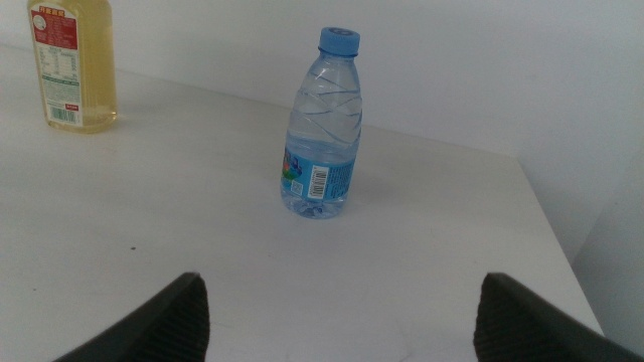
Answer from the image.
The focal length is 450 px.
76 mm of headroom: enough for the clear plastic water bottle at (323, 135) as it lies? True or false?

false

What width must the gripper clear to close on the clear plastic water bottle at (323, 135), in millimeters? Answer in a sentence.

Side to side, the width of the clear plastic water bottle at (323, 135) is about 61 mm.

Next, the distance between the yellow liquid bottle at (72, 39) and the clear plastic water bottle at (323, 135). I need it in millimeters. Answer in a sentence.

Measured point to point, the yellow liquid bottle at (72, 39) and the clear plastic water bottle at (323, 135) are 257 mm apart.

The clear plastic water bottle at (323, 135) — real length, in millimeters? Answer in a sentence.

Based on the photo, the length of the clear plastic water bottle at (323, 135) is estimated at 165 mm.

